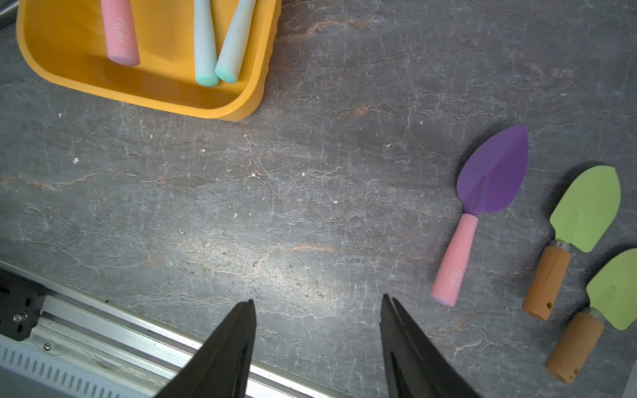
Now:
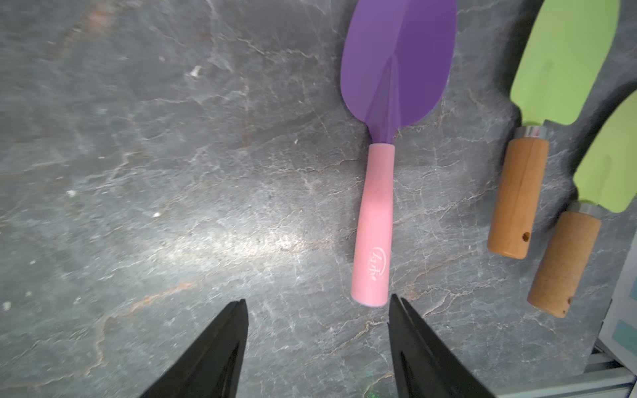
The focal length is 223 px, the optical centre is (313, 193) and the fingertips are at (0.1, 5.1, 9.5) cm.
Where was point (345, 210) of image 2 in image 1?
[435, 245]
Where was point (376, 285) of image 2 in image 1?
[452, 291]
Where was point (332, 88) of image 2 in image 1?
[451, 178]
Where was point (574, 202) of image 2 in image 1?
[586, 307]
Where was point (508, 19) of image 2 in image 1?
[553, 181]
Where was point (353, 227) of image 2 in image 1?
[437, 257]
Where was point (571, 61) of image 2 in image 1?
[590, 215]
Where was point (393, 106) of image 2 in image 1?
[482, 199]
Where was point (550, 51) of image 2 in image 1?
[577, 205]
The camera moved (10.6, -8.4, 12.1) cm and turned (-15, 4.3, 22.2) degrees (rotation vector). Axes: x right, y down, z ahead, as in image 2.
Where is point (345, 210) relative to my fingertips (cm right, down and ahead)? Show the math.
Same point in image 1: (435, 245)
Lens distortion: small
Corrected for the turn = (435, 245) rotated by (15, -4.3, -22.2) degrees = (414, 142)
Shift in x = 414 − 345 = 69 px
Pixels from centre = 414 − 313 = 101 px
Depth = (focal length × move right − pixels from centre × move ahead) ÷ shift = (223 × 10.6 − 101 × 12.1) ÷ 69 = (2363.8 − 1222.1) ÷ 69 = 1141.7 ÷ 69 = 16.5 cm
Right of the camera ≈ 2.3 cm
Down from the camera ≈ 1.1 cm
From the fingertips = (right, down, depth) − fingertips = (2.3, 1.1, 16.5) − (0.1, 5.1, 9.5) = (2.2, -4.0, 7.0) cm
Between the fingers? no
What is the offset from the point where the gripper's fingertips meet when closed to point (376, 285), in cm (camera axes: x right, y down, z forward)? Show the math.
Same point in image 1: (452, 291)
Lens distortion: small
Corrected for the turn = (452, 291) rotated by (15, -4.3, -22.2) degrees = (438, 176)
Shift in y = 176 − 285 = -109 px
Pixels from centre = 176 − 193 = -17 px
Depth = (focal length × move down − pixels from centre × move ahead) ÷ shift = (223 × (-8.4) − (-17) × 12.1) ÷ (-109) = (-1873.2 − (-205.7)) ÷ (-109) = -1667.5 ÷ (-109) = 15.3 cm
Right of the camera ≈ 4.2 cm
Down from the camera ≈ 5.8 cm
From the fingertips = (right, down, depth) − fingertips = (4.2, 5.8, 15.3) − (0.1, 5.1, 9.5) = (4.1, 0.7, 5.8) cm
Between the fingers? no
